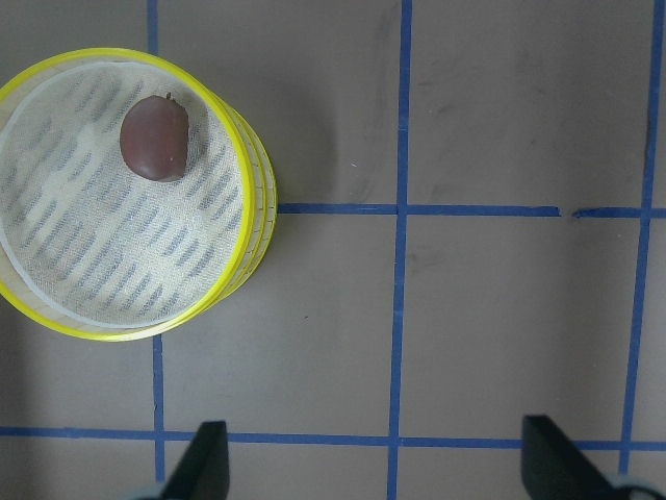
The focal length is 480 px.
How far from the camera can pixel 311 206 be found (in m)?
0.47

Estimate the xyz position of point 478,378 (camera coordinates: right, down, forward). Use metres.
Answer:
(0.140, 0.133, 0.487)

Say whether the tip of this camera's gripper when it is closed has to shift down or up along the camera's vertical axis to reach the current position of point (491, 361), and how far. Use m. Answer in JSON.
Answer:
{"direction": "down", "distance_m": 0.056}

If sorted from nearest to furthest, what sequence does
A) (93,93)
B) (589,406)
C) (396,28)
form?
1. (93,93)
2. (396,28)
3. (589,406)

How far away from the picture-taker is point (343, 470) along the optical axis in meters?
0.50

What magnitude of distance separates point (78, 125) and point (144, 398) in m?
0.28

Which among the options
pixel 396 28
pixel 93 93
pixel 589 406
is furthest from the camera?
pixel 589 406

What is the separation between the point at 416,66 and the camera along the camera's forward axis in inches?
17.90

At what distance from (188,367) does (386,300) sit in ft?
0.70

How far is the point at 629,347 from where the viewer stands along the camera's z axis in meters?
0.48

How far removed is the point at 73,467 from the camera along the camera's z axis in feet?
1.67

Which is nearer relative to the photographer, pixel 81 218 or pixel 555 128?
pixel 81 218

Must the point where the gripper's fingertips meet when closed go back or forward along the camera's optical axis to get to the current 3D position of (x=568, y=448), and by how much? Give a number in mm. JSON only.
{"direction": "back", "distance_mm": 37}

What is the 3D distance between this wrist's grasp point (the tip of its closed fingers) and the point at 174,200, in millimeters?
288

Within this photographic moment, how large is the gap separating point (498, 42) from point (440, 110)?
82mm

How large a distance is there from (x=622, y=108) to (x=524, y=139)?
0.10 m

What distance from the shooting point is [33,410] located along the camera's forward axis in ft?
1.65

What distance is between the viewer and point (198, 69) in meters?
0.46

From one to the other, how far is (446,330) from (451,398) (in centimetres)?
7.1

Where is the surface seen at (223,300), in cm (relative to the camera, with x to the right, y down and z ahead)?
(-11.7, 5.4, 48.5)

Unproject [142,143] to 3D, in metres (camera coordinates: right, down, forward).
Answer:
(-0.144, -0.076, 0.351)

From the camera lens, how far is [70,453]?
0.51 m

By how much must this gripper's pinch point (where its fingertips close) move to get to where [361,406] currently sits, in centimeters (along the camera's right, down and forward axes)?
(1.2, 10.4, 33.4)

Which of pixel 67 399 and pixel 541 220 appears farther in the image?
pixel 67 399

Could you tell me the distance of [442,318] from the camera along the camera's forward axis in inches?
18.93

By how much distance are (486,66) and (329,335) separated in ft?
0.99

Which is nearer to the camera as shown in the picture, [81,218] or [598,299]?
[81,218]
